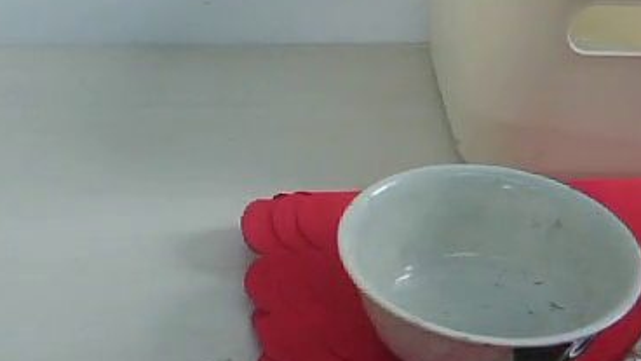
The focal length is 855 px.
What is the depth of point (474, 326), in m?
0.381
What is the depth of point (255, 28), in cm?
64.6
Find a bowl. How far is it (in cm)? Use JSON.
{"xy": [492, 267], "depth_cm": 40.5}
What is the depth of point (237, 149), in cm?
52.3
